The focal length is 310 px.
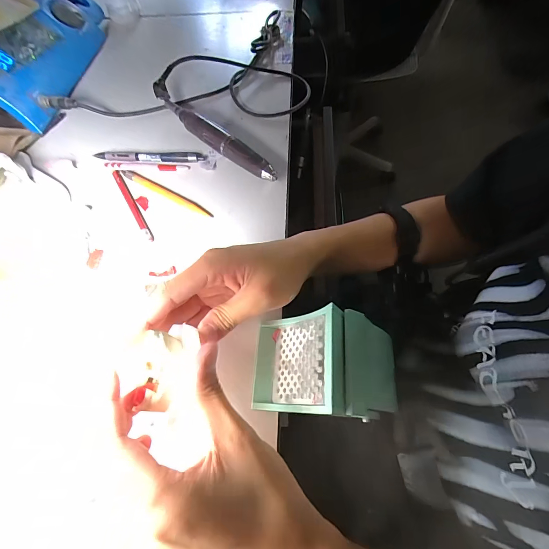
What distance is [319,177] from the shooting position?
1.848 feet

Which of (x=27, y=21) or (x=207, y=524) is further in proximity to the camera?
(x=27, y=21)

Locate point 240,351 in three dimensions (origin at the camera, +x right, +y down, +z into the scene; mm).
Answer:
(-32, 72, 293)

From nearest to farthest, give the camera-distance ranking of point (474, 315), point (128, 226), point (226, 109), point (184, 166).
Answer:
point (474, 315)
point (128, 226)
point (184, 166)
point (226, 109)

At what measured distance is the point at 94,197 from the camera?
0.38 metres

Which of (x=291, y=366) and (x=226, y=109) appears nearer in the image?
(x=291, y=366)

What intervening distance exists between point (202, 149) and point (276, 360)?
0.940ft

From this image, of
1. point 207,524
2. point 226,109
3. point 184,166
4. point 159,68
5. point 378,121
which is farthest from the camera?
point 378,121

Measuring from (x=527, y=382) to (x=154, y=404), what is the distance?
0.26 metres

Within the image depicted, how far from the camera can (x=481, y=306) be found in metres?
0.29

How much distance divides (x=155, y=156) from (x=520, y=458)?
47.1 cm

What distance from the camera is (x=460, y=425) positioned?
0.28 metres

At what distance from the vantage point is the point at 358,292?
0.41m

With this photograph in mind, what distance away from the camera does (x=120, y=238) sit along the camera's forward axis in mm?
349

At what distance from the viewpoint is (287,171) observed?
0.36 meters

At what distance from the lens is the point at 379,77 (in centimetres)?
106.4

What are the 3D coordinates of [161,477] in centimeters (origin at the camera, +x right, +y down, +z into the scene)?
(-5.5, 9.8, 15.0)

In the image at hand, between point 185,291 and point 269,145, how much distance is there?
0.868ft

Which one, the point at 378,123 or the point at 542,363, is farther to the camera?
the point at 378,123

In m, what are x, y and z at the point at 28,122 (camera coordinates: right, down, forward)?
(-0.329, -0.204, 0.418)

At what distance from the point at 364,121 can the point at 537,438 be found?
1598 mm

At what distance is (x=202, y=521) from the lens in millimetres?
147

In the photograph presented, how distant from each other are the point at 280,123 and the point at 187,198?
16.0cm
